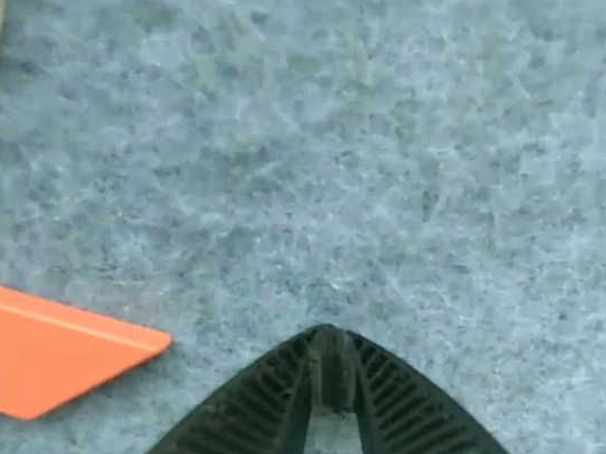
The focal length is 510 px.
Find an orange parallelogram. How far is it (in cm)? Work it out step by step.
Position in the image: (60, 349)
Opposite edges: (58, 406), (85, 309)
Apparent size = √((85 - 58)² + (406 - 309)²) = 101 px
Actual size ≈ 2.1 cm
Depth = focal length · actual size / apparent size = 510 · 2.1 / 101 = 10.6 cm
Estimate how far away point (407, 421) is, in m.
0.090
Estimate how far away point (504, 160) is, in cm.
10.9
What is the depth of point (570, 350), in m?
0.117
